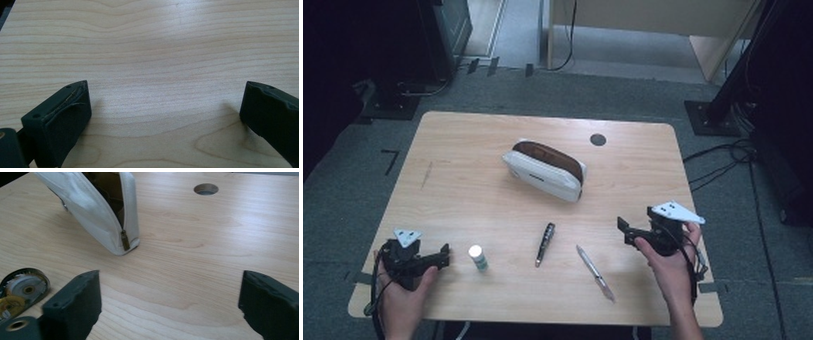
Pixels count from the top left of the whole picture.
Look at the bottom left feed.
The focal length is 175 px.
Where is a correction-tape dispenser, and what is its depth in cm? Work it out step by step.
Location: (13, 294)
Opposite edges: (0, 284), (20, 313)
Apparent size = √((20 − 0)² + (313 − 284)²) = 35 px
Physical size ≈ 4.2 cm
Depth = focal length × physical size ÷ apparent size = 175 × 4.2 ÷ 35 = 21.0 cm
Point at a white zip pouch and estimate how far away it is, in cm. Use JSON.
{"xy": [102, 208], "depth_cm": 21.0}
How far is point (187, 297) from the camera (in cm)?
20.5
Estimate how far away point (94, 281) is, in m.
0.09
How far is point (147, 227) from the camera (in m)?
0.30
